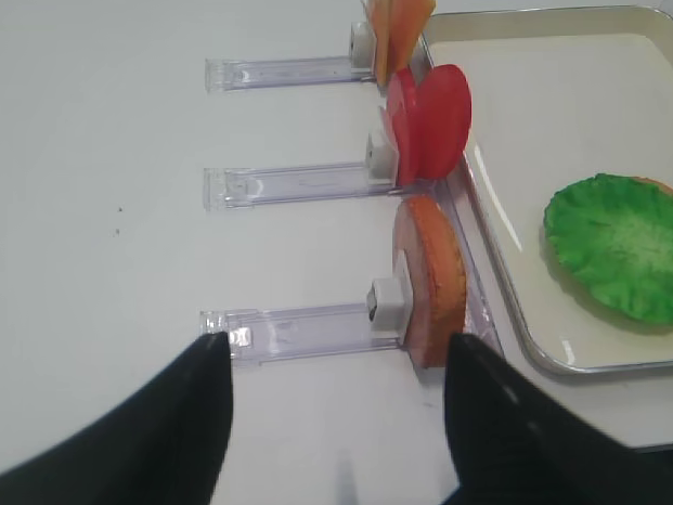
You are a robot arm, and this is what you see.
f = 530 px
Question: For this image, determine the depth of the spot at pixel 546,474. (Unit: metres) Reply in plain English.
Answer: The spot at pixel 546,474 lies at roughly 0.071 m from the camera.

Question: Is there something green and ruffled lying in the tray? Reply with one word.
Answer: Yes

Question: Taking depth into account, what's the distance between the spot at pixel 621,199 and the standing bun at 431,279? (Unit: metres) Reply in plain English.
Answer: The distance from the spot at pixel 621,199 to the standing bun at 431,279 is 0.187 m.

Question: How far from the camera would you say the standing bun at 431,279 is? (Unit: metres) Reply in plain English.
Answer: As far as I can tell, the standing bun at 431,279 is 0.270 m from the camera.

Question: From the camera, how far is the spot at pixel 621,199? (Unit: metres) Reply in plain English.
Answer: As far as I can tell, the spot at pixel 621,199 is 0.371 m from the camera.

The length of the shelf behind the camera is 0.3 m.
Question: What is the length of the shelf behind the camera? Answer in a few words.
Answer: 0.3 m

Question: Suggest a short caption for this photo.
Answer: Toy food pieces and a tray

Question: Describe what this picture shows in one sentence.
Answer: Two dark gripper fingers reach over a white surface where toy food pieces stand upright at the ends of clear plastic strips, beside a pale tray holding a green leaf-like piece.

